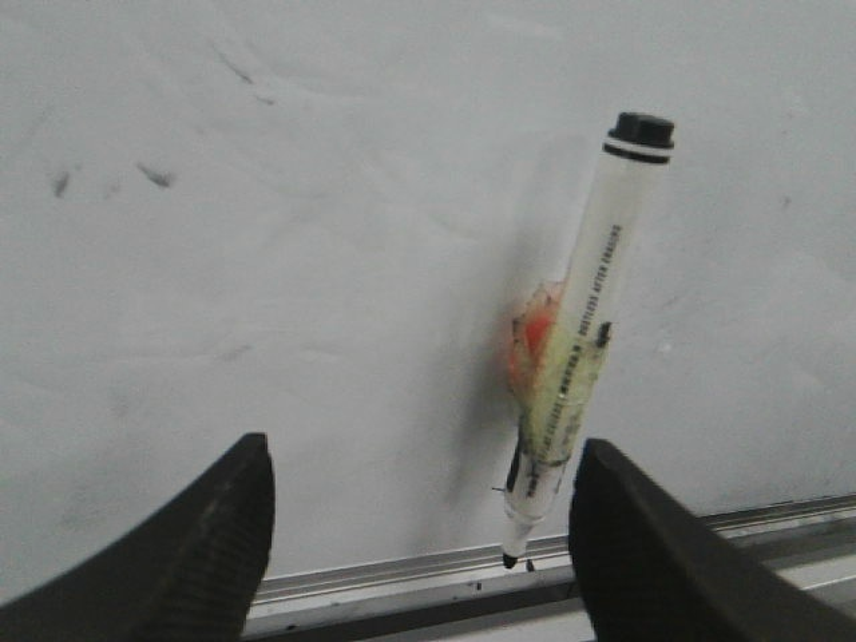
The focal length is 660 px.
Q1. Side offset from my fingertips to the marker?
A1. Right 0.034 m

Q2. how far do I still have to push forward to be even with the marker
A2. 0.055 m

